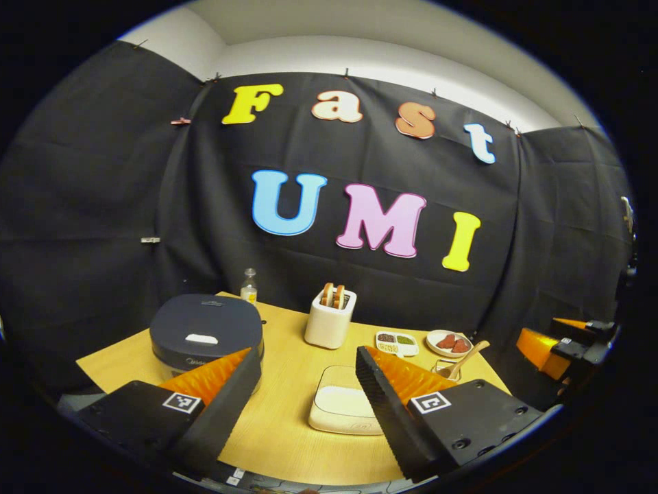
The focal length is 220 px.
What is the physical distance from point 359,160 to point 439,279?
2.301 feet

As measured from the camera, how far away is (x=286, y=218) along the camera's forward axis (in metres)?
0.929

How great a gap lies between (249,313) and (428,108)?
1.286 metres

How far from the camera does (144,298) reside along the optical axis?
0.784m

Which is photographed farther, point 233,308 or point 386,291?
point 386,291

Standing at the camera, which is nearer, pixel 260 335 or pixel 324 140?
pixel 260 335

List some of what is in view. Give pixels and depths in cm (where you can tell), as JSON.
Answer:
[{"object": "white rice tray", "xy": [342, 409], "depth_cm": 34.2}, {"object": "white toaster", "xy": [330, 319], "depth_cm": 61.9}, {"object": "small bottle", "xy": [248, 286], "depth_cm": 77.7}, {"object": "white button", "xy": [201, 338], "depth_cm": 29.1}, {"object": "wooden table", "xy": [282, 439]}]

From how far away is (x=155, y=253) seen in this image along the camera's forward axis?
863 mm

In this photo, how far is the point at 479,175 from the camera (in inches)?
34.27

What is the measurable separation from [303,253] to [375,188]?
17.63 inches

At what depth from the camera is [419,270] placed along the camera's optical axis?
35.79 inches

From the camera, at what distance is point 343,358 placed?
58.6cm

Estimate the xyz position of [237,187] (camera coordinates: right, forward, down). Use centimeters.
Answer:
(-42.4, 93.1, -32.0)

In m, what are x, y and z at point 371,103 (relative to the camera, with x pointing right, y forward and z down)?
(0.236, 0.877, -0.827)

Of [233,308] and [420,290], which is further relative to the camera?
[420,290]

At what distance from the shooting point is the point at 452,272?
90.2 centimetres

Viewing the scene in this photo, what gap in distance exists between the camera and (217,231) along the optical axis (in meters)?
0.900

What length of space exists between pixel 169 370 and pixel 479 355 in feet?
3.205
